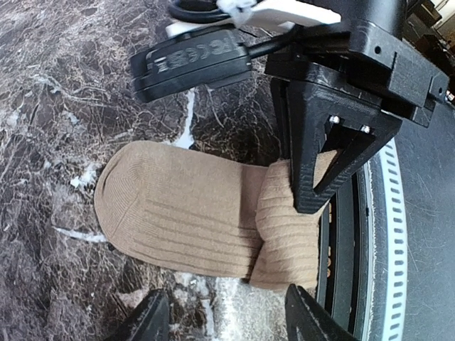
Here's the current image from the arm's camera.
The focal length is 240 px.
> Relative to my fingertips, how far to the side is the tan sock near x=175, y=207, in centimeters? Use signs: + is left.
+3.1
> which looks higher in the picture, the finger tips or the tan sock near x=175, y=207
the tan sock near x=175, y=207
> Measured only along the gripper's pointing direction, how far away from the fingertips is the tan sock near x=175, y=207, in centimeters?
6.2
